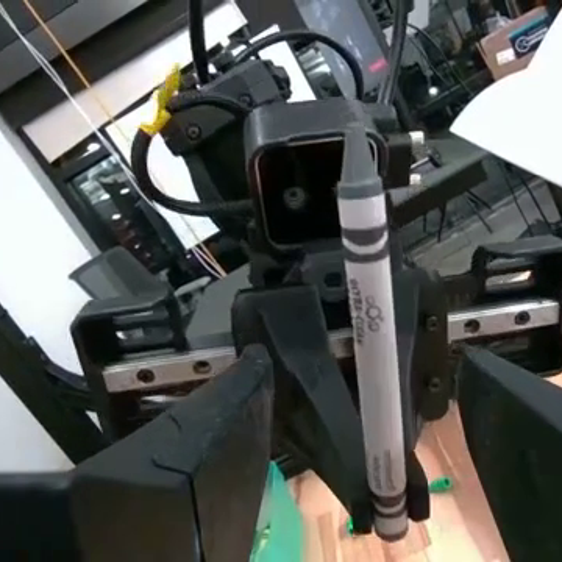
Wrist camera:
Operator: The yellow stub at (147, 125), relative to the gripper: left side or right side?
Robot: left
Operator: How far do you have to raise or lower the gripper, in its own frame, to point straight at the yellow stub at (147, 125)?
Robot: 1.6 inches up
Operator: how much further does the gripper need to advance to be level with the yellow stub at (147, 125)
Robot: 5.7 inches
